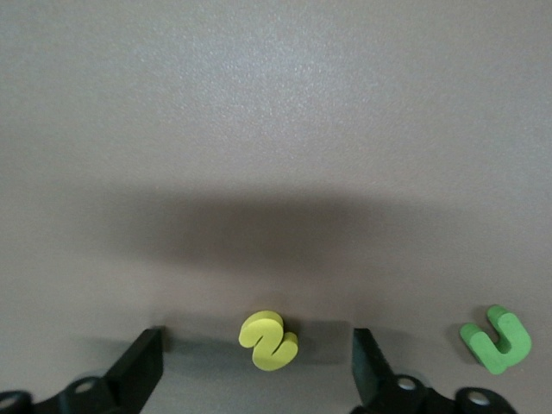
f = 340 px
In this image, is point [105, 53] over 10 centimeters away from the camera? -> Yes.
Can you tell how far point [73, 354] is from the camera (centimeters)? Answer in a sentence. -> The estimated depth of point [73, 354] from the camera is 15 centimeters.
the depth at point [263, 118] (centimeters)? Answer in a sentence. -> The distance between the lens and point [263, 118] is 13 centimeters.
Report the depth value at point [325, 113]. Answer in centimeters. Answer in a sentence. -> Point [325, 113] appears at a camera distance of 13 centimeters.
Please tell me the depth of point [178, 316] as seen from the camera. Answer in centimeters. Answer in a sentence. -> The camera sees point [178, 316] at a depth of 15 centimeters.
Tell me the distance between the camera and point [279, 203]. Answer in centimeters. Answer in a sentence. -> Point [279, 203] lies at roughly 14 centimeters from the camera.
